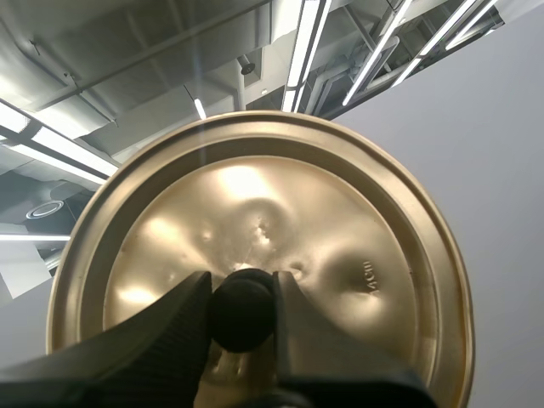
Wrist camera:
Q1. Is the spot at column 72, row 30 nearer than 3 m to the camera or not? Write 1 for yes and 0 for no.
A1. 1

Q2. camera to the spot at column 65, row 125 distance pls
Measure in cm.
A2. 213.2 cm.

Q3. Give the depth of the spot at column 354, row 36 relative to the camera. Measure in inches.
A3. 115.8 in.

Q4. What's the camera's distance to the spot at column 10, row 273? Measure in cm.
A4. 209.6 cm.

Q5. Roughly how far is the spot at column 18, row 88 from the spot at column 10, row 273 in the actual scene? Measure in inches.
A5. 45.8 in.

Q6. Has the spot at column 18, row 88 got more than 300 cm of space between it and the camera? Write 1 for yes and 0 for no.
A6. 0

